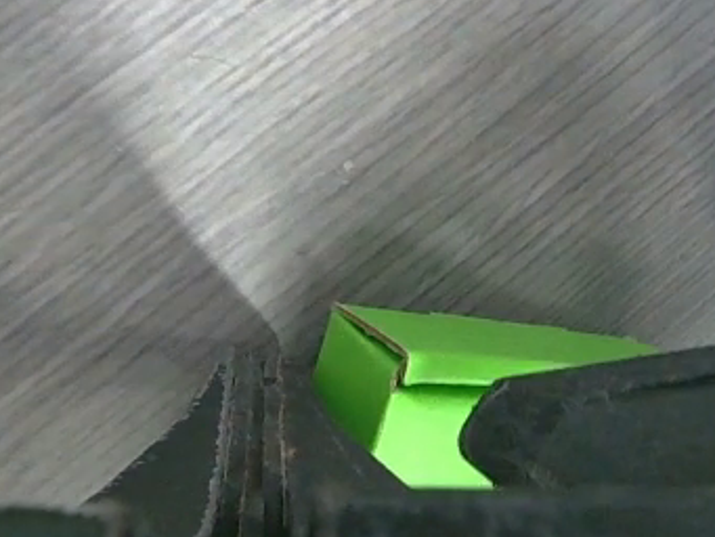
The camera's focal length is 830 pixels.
> Which is nearer to us in this shot, the spot at <193, 372> or the spot at <28, 114>?
spot at <28, 114>
> The spot at <42, 273>: more than 10 centimetres from the lens or not? True or false?
true
> In the actual world, the spot at <42, 273> is how far from the spot at <678, 466>, in cm? Leave out the unit.
9.6
> I'd like the distance from the camera to the spot at <678, 466>. Use cm. Leave out the unit.
10.1
> What's the camera depth reading for the spot at <372, 414>, in cm? Leave out the unit.
14.0
